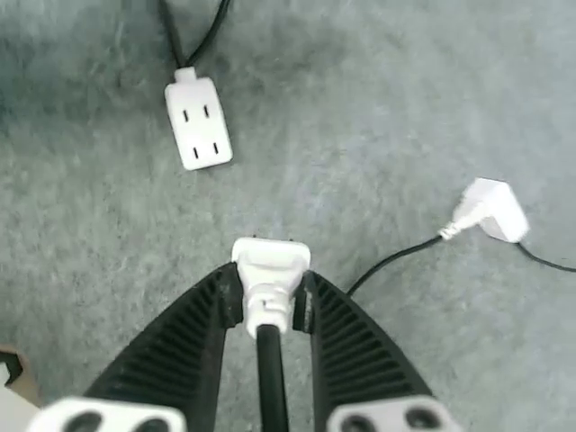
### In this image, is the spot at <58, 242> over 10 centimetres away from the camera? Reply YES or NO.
YES

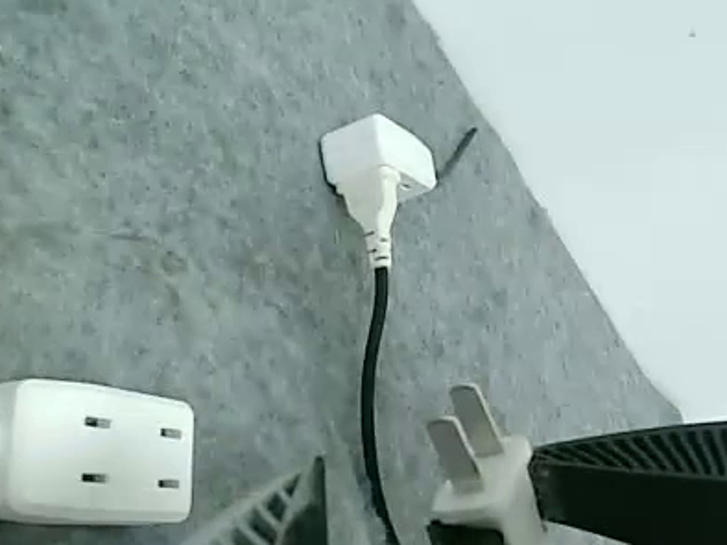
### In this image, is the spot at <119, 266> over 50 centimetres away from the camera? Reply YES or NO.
NO

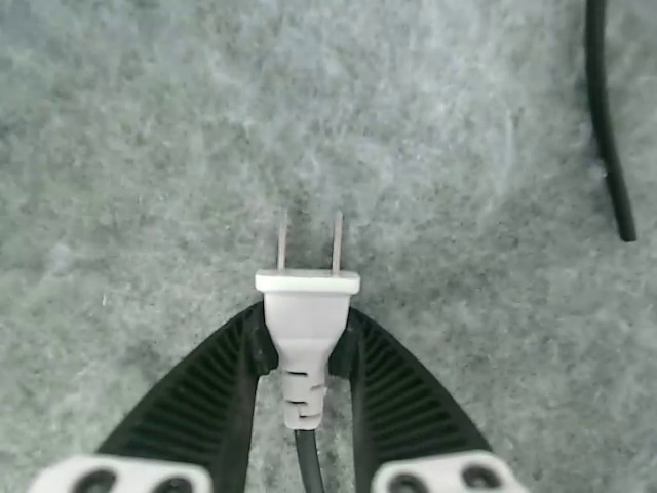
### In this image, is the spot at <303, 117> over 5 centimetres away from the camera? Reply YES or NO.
YES

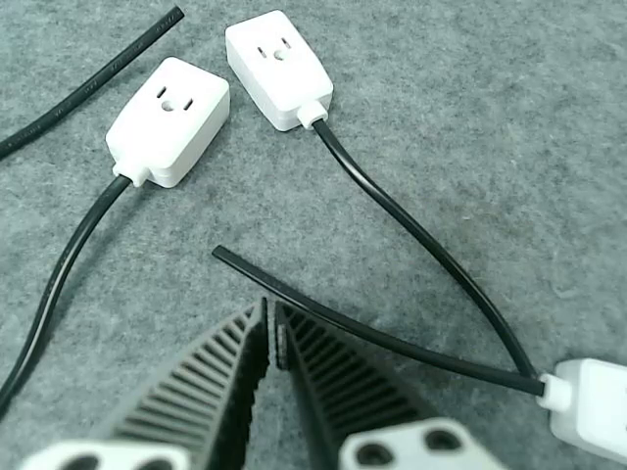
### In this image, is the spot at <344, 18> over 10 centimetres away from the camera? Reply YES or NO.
YES

